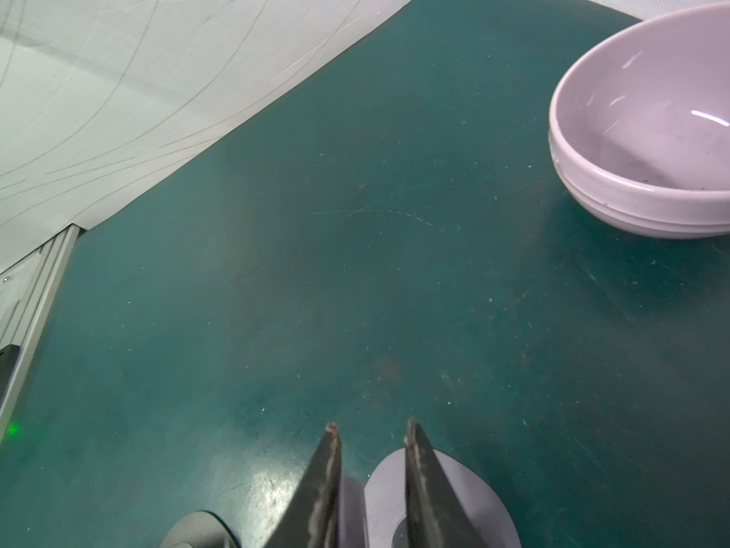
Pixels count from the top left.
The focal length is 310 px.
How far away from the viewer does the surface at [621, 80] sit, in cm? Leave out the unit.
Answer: 17.3
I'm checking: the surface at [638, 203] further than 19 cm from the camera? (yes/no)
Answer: No.
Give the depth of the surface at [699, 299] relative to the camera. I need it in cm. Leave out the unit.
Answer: 15.6
